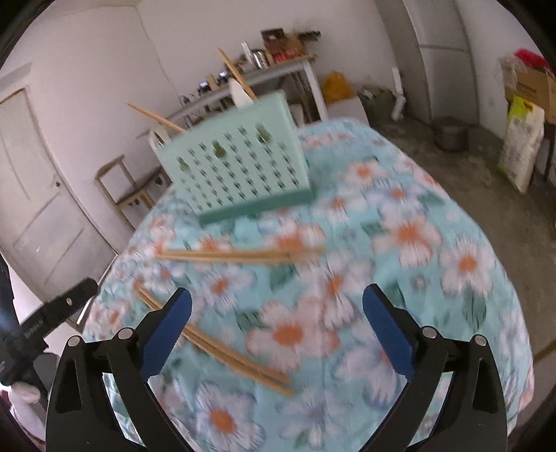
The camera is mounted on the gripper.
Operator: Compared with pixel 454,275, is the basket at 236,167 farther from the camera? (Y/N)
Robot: Y
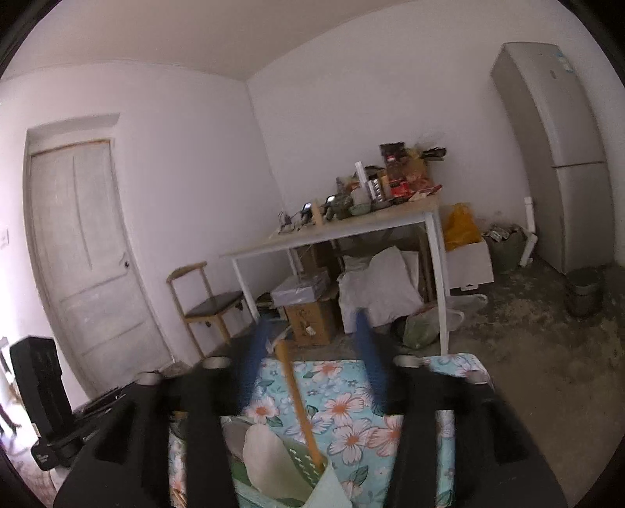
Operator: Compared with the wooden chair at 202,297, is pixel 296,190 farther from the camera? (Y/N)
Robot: Y
